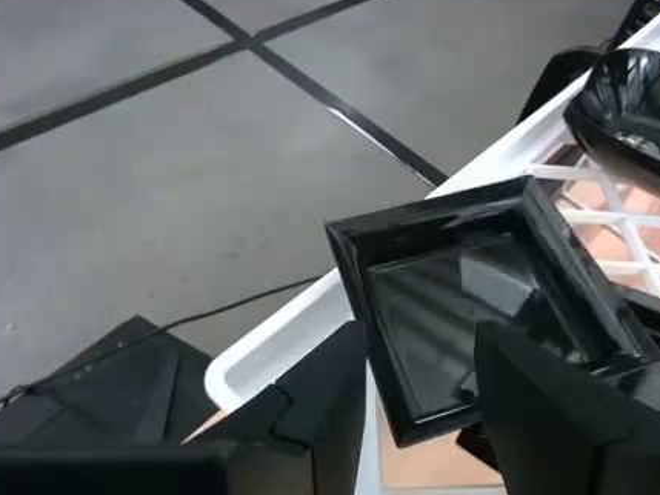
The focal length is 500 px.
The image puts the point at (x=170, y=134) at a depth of 1.58 m.
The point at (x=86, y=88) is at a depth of 1.67 m.
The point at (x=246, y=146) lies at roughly 1.59 m from the camera.
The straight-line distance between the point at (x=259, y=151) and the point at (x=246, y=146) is 0.04 m.
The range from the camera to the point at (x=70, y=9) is 1.92 m.
